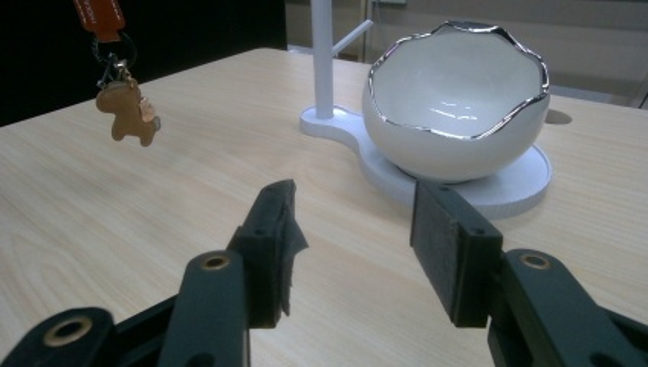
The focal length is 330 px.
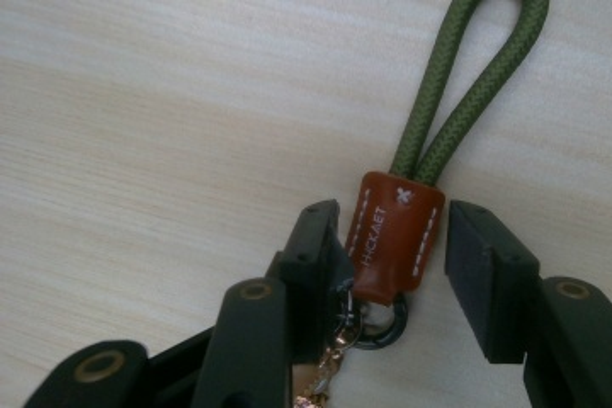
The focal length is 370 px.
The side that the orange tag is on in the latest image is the right.
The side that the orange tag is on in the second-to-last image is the left.
